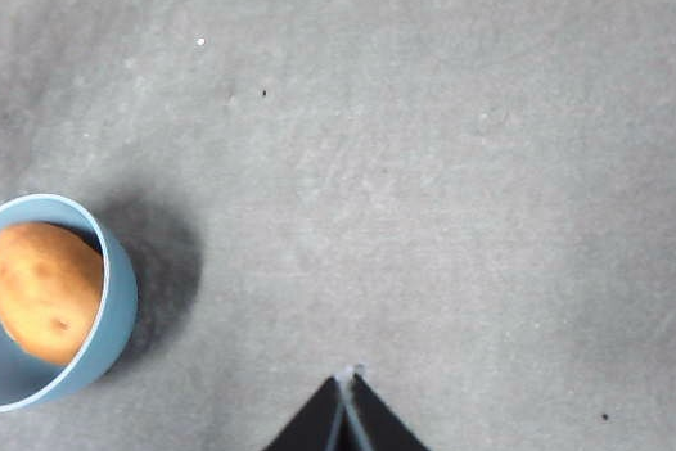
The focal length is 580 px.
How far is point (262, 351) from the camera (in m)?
0.323
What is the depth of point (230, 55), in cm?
38.4
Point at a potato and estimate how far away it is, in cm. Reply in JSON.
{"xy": [43, 274], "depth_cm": 30.4}
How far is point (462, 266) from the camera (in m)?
0.302
